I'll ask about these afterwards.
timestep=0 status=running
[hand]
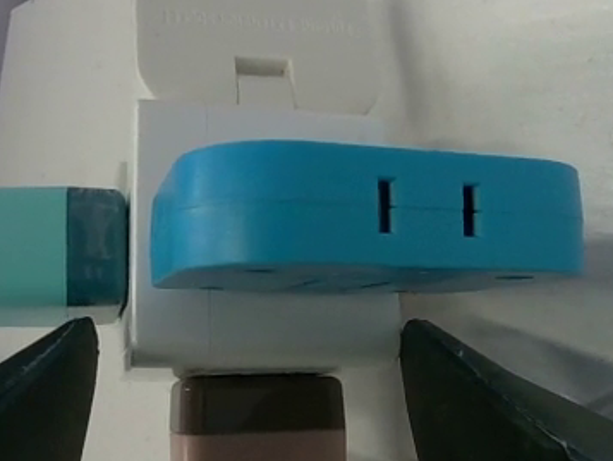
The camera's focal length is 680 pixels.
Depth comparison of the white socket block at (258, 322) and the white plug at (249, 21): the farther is the white plug.
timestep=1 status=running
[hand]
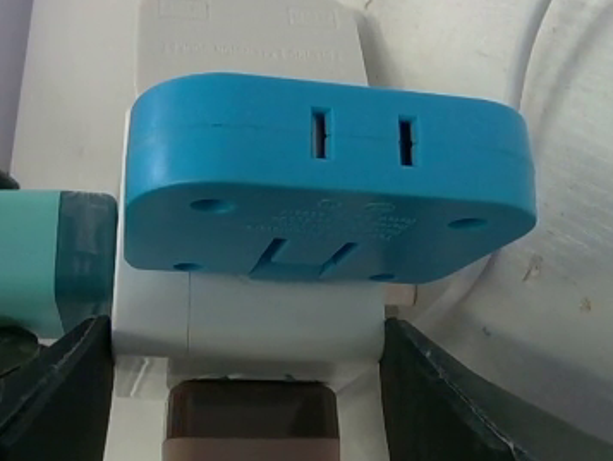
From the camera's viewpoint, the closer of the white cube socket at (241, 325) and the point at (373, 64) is the white cube socket at (241, 325).
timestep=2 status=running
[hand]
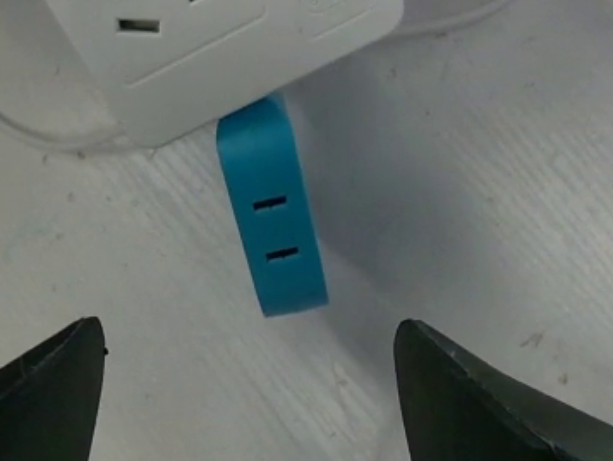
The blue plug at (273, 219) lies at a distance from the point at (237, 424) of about 12.7 cm.
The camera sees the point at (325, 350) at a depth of 23.2 cm.
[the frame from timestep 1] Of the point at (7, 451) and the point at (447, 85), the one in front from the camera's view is the point at (7, 451).
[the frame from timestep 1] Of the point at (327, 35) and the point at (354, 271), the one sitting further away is the point at (327, 35).
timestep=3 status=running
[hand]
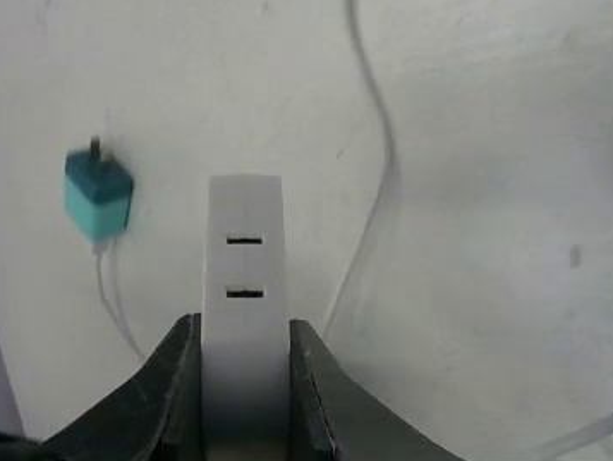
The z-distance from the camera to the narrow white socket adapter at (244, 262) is 13.2 cm.
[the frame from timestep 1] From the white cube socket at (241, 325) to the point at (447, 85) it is 9.1 cm.
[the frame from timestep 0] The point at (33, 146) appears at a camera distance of 53.2 cm.
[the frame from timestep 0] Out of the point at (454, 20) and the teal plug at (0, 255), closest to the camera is the teal plug at (0, 255).
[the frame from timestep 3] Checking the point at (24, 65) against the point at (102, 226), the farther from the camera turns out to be the point at (24, 65).
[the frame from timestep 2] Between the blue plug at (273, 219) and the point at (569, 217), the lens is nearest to the blue plug at (273, 219).
